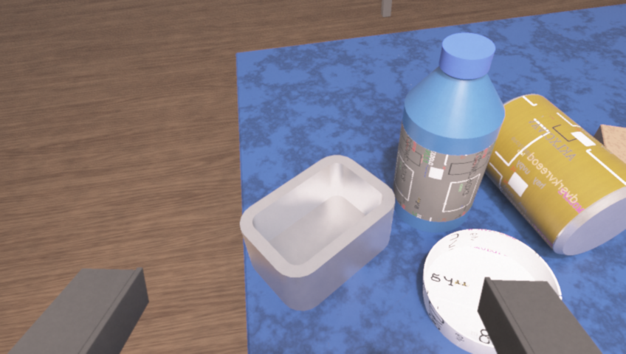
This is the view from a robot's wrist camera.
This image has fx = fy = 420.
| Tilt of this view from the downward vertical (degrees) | 42° |
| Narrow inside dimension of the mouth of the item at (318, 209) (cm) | 5.4 cm |
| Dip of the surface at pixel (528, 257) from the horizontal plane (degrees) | 85° |
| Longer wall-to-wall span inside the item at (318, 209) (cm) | 8.6 cm |
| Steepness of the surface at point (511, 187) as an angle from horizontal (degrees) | 88° |
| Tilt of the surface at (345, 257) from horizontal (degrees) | 90° |
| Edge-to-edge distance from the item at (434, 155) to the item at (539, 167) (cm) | 1.0 cm |
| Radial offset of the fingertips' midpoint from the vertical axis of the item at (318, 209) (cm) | 13.8 cm |
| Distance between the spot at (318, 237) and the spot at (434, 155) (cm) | 11.0 cm |
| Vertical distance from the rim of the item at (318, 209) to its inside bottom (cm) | 4.0 cm |
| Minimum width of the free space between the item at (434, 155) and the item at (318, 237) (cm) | 1.5 cm |
